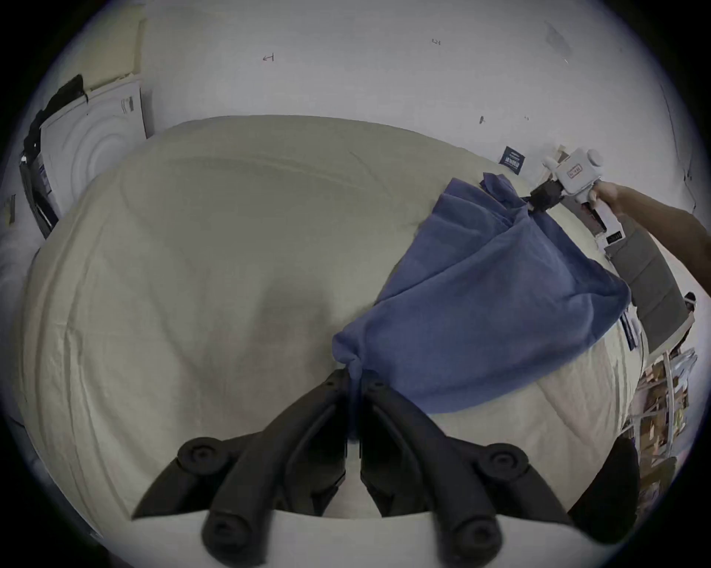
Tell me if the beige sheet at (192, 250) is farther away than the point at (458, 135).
no

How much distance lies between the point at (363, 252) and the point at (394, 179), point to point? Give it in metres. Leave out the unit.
0.178

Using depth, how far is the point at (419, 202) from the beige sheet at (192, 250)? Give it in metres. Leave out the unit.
0.268

